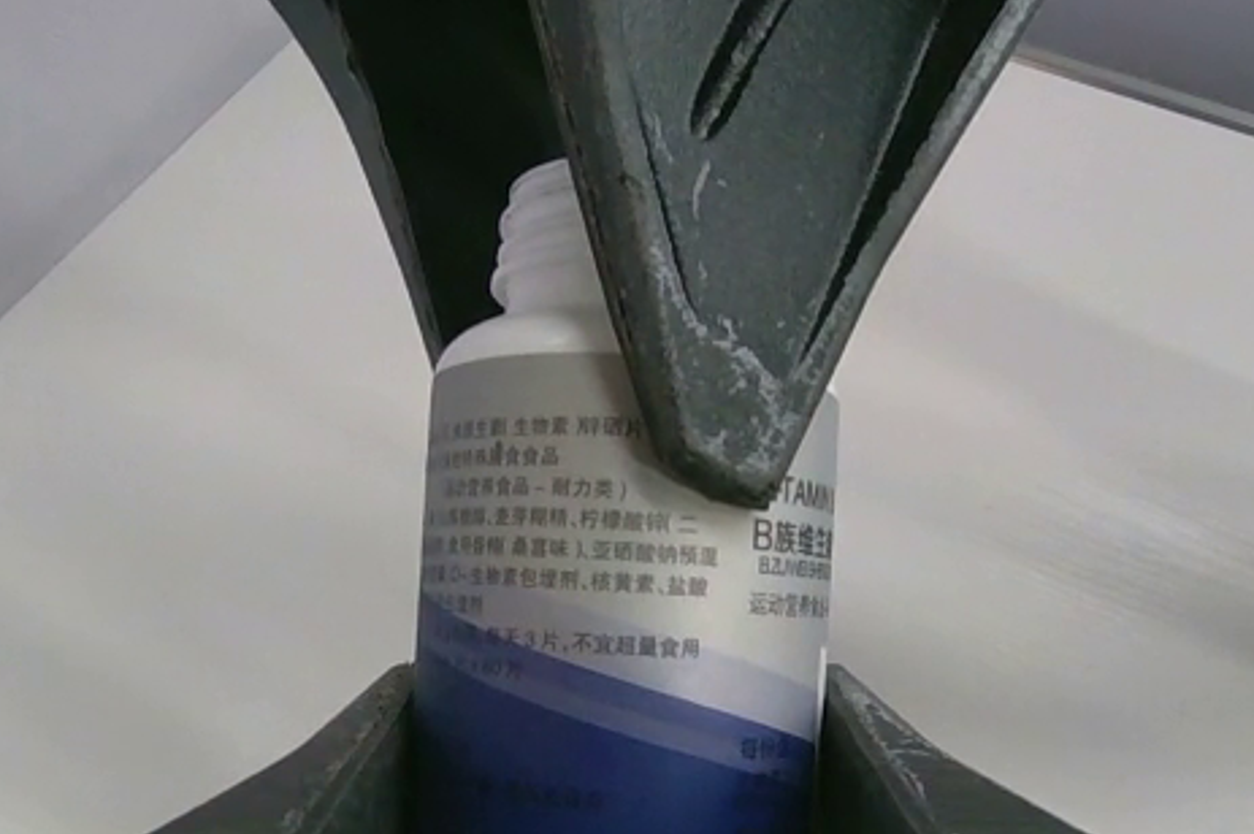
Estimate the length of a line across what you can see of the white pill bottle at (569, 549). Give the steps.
True span ~ 4.8 cm
Edge pixels: (422, 541), (831, 565)
Apparent span = sqrt((831 - 422)**2 + (565 - 541)**2) = 410 px
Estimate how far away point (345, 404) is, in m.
0.543
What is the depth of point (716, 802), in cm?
11.1
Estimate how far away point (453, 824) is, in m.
0.116
